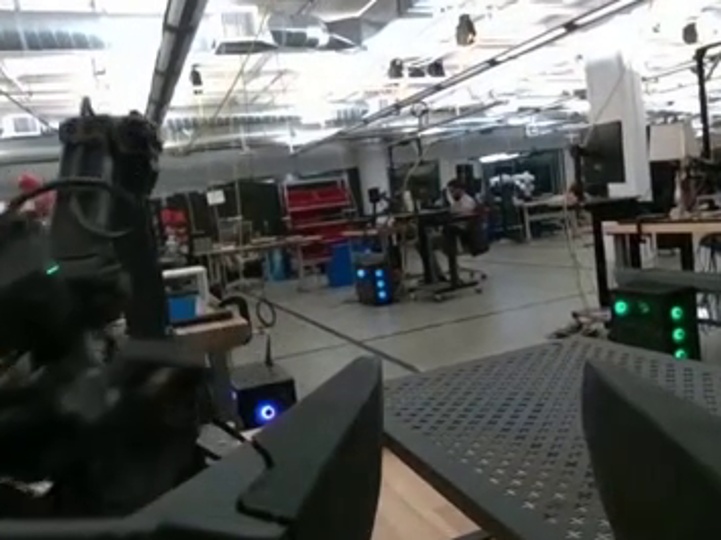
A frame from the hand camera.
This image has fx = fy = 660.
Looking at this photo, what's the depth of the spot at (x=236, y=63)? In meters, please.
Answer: 5.424 meters
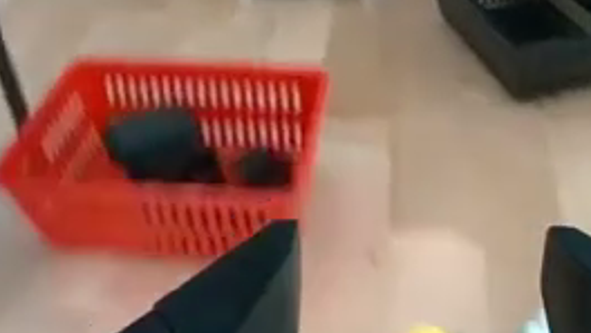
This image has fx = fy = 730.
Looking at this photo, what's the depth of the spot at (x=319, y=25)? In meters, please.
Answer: 0.555 meters
